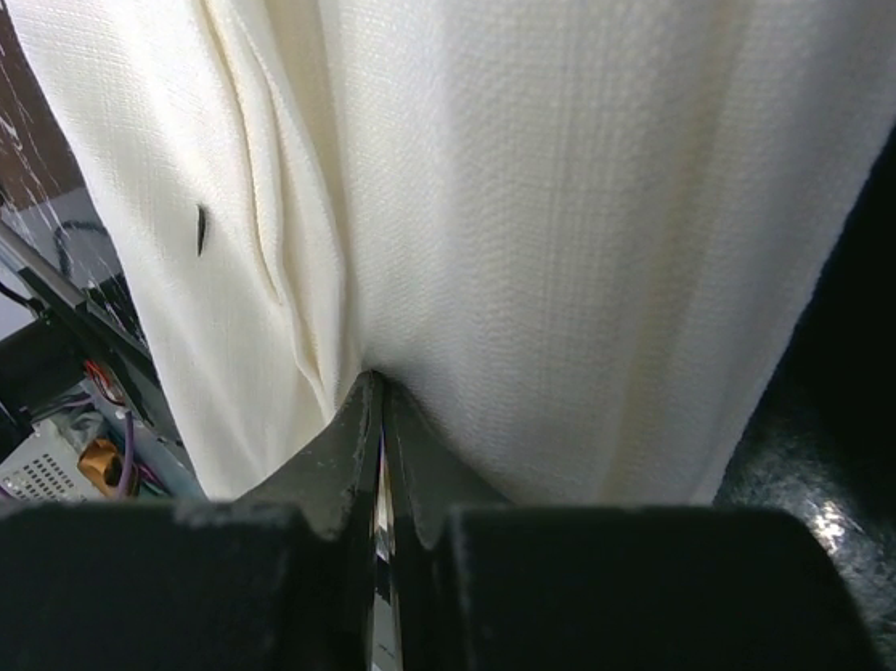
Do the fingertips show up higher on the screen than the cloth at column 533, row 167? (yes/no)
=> No.
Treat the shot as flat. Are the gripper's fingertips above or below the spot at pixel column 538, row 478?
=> Above.
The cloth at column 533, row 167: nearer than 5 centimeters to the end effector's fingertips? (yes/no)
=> No.
